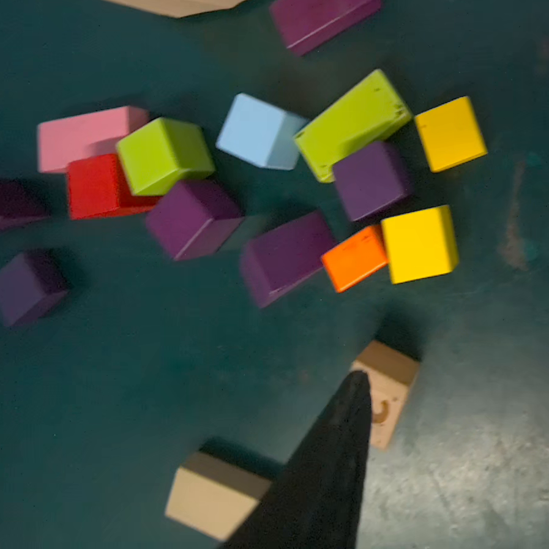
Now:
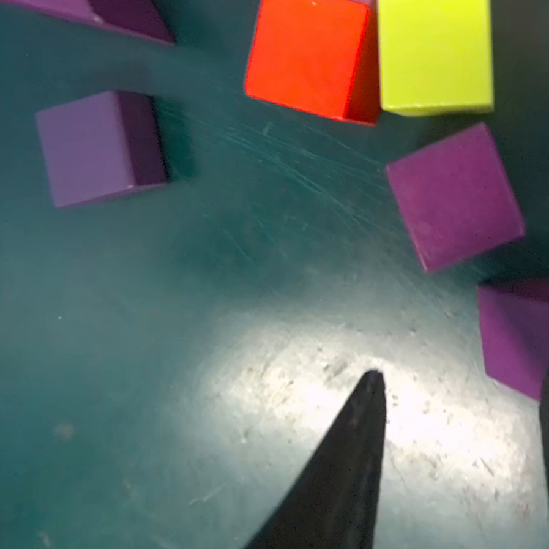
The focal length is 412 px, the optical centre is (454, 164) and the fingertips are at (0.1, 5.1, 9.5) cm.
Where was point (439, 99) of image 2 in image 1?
[154, 178]
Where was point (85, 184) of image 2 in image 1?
[19, 306]
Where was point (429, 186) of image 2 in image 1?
[164, 220]
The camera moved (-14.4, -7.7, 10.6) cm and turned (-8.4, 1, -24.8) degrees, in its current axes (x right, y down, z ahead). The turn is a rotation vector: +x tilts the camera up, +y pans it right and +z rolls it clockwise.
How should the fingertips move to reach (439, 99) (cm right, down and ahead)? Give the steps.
Match in image 1: (154, 178)
Lens distortion: small
Without the rotation = (154, 178) rotated by (8.4, -1, 24.8) degrees = (170, -16)
Parallax in x = 170 - 439 = -269 px
Pixels from centre = 170 - 454 = -284 px
Depth = (focal length * move right - pixels from centre * move ahead) / parallax = (412 * (-14.4) - (-284) * 10.6) / (-269) = (-5932.8 - (-3010.4)) / (-269) = -2922.4 / (-269) = 10.9 cm
Right of the camera = (x - centre x) * depth / focal length = (439 - 454) * 10.9 / 412 = -0.4 cm
Down from the camera = (y - centre y) * depth / focal length = (99 - 164) * 10.9 / 412 = -1.7 cm
From the fingertips = (right, down, depth) - fingertips = (-0.4, -1.7, 10.9) - (0.1, 5.1, 9.5) = (-0.5, -6.8, 1.4) cm
Is that point where the fingertips would close? no
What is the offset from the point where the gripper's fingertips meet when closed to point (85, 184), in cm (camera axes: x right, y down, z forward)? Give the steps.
Match in image 1: (19, 306)
Lens distortion: small, but non-square pixels can throw off triangulation
Depth by eye: about 13.1 cm
Right of the camera = (x - centre x) * depth / focal length = (85 - 454) * 13.1 / 412 = -11.7 cm
Down from the camera = (y - centre y) * depth / focal length = (184 - 164) * 13.1 / 412 = 0.6 cm
From the fingertips = (right, down, depth) - fingertips = (-11.7, 0.6, 13.1) - (0.1, 5.1, 9.5) = (-11.8, -4.5, 3.6) cm
Is that point where the fingertips would close? no
